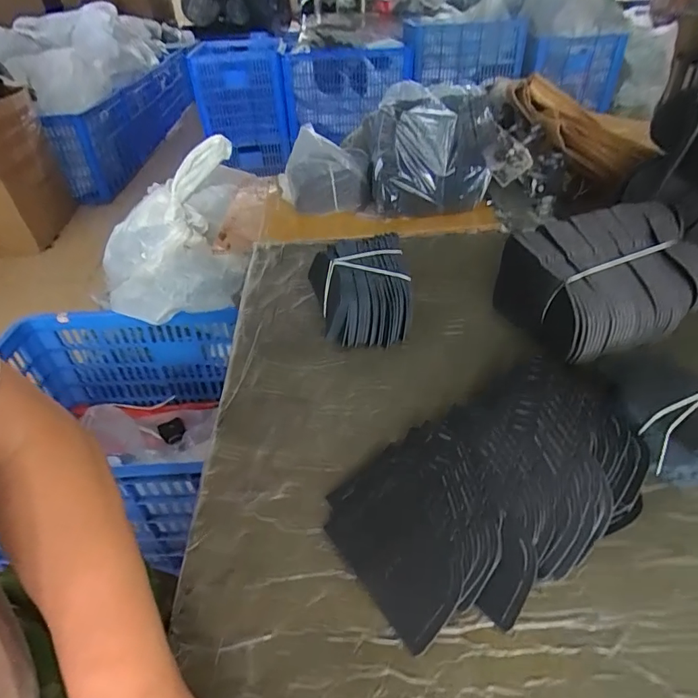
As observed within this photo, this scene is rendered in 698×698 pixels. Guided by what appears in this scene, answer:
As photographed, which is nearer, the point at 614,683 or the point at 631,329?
the point at 614,683

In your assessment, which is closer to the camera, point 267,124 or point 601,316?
point 601,316

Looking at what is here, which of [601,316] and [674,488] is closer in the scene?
[674,488]

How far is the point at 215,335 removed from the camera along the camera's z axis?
1008 millimetres

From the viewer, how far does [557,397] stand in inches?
16.85

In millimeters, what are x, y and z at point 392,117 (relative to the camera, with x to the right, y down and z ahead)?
(72, -381, 773)

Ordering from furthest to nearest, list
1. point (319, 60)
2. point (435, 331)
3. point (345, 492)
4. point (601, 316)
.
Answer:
point (319, 60) → point (435, 331) → point (601, 316) → point (345, 492)

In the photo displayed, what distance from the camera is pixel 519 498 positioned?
37.0 centimetres

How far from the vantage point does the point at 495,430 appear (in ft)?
1.339

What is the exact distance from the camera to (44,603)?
0.262 metres

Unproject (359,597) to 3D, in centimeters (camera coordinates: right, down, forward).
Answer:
(0.8, 17.9, 33.8)

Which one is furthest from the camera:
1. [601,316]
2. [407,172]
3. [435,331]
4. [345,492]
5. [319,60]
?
[319,60]

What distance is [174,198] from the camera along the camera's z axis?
0.927m

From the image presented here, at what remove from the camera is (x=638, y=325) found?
0.484m

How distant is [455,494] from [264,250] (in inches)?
18.74

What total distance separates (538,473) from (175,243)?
0.829 meters

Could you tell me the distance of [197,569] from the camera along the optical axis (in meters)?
0.349

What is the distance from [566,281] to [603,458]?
19.2cm

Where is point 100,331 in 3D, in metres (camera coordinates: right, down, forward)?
(-0.522, -0.036, 0.984)

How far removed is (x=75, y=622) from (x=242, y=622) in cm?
10.9

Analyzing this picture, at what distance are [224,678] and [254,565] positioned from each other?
72 mm

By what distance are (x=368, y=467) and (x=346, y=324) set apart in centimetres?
18.2

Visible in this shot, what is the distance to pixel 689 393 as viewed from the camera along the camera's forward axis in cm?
40.7
